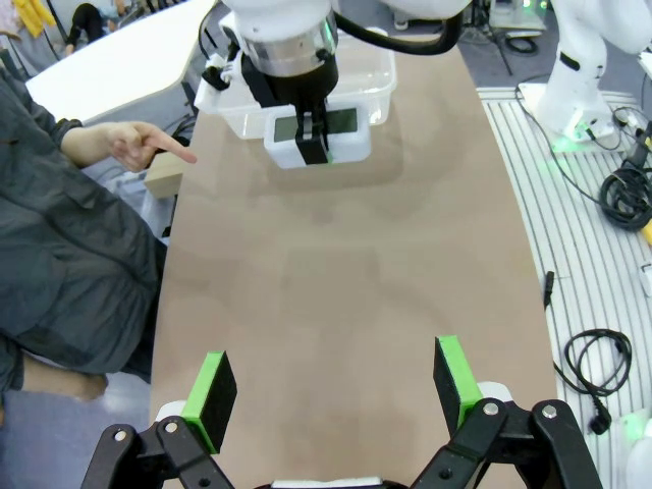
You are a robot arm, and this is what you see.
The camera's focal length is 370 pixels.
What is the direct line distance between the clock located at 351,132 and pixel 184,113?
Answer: 2155 millimeters
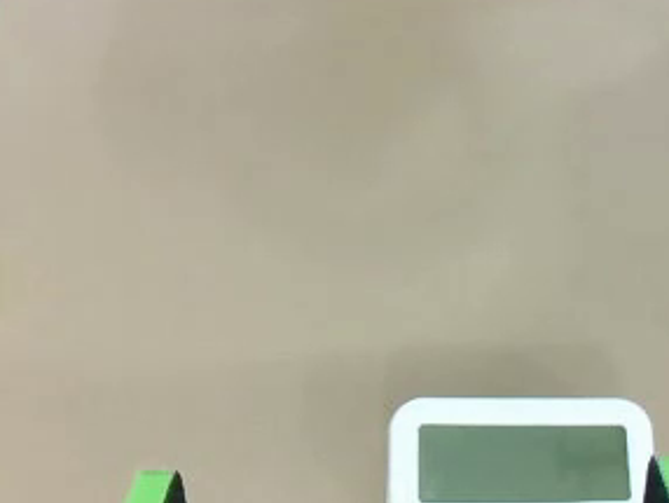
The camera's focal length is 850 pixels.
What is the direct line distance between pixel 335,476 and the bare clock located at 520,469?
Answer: 105 millimeters
